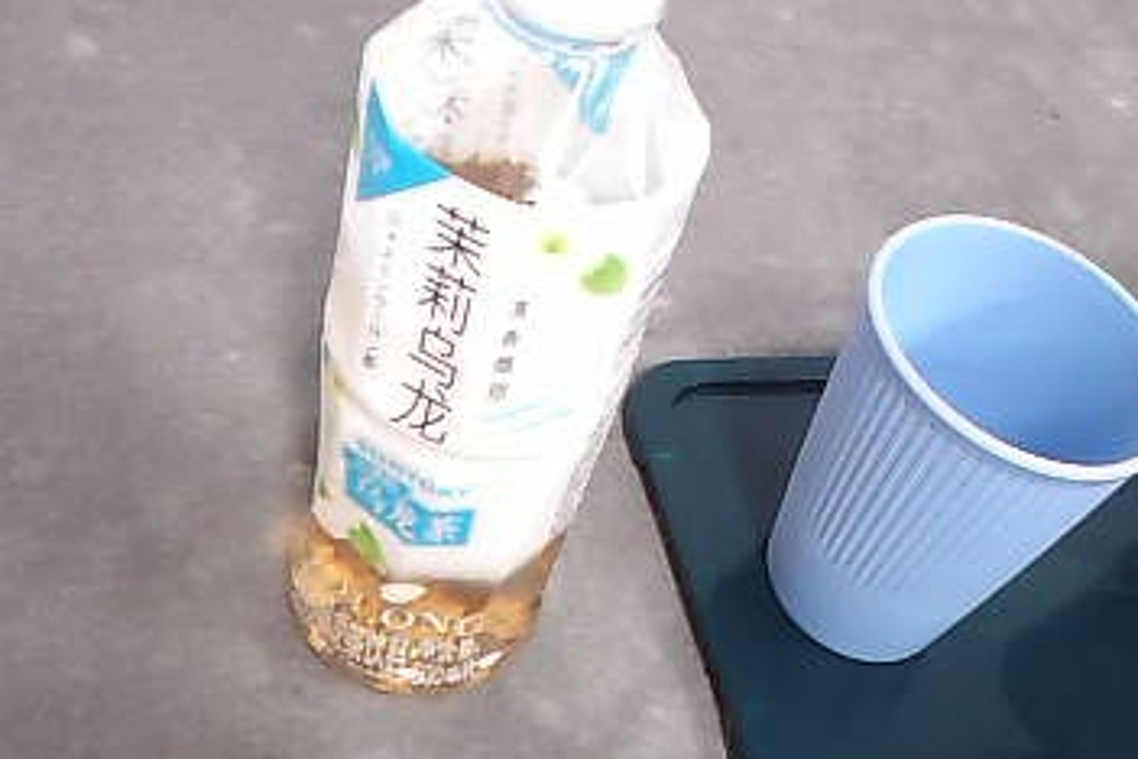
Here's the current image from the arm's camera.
- Would the blue cup at (x=1000, y=387) go between two walls 58 mm apart?
1. Yes
2. No
- 2.
- Depth reading at the bottle at (x=530, y=134)?
1. 441 mm
2. 243 mm
- 2.
- Checking: how far is the blue cup at (x=1000, y=387) from the bottle at (x=530, y=134)?
1. 408 mm
2. 197 mm
- 2.
- how long is the thing, the blue cup at (x=1000, y=387)
1. 55 mm
2. 117 mm
- 2.
